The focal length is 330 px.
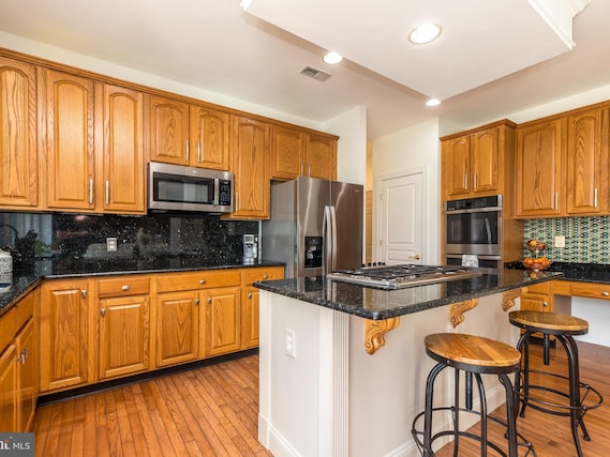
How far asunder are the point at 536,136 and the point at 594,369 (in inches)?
90.0

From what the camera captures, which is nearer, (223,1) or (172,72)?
(223,1)

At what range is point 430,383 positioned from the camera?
4.49ft

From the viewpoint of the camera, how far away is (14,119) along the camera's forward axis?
224 cm

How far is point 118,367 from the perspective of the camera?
7.83 feet

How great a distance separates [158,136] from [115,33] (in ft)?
2.54

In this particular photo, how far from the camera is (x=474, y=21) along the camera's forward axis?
1.78 metres

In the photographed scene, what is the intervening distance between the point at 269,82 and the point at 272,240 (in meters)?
1.55

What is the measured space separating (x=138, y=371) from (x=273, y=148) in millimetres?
2375

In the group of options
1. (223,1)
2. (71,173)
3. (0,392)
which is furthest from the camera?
(71,173)

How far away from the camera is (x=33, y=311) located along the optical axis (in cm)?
194

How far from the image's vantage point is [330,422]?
1348mm

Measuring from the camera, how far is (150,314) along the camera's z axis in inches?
98.6

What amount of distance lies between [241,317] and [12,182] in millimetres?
1972

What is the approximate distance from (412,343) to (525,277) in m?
0.84

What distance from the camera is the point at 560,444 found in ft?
5.92

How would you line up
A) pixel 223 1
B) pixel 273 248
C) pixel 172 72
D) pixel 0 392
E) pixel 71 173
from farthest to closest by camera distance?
pixel 273 248 > pixel 172 72 > pixel 71 173 > pixel 223 1 > pixel 0 392

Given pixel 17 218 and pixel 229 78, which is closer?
pixel 17 218

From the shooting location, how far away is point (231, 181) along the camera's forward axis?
317 cm

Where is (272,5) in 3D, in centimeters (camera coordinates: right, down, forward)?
(-17, -115, 168)

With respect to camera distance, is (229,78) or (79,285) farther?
(229,78)

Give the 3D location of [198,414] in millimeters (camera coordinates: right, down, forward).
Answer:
(-680, 1195, 2084)

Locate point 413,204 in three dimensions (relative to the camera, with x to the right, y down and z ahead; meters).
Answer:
(1.43, -0.31, 4.32)
